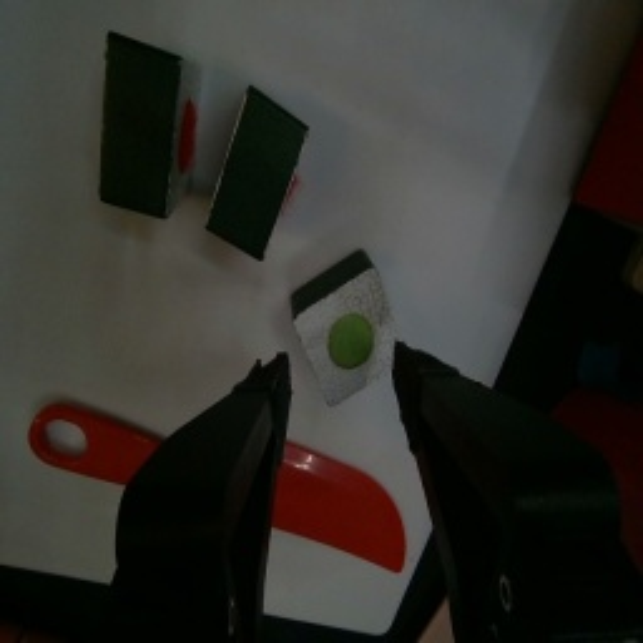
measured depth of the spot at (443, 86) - 157 millimeters
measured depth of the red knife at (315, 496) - 208 millimeters
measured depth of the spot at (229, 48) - 142 millimeters
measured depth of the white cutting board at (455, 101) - 159 millimeters
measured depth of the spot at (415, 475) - 218 millimeters
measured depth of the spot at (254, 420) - 95 millimeters
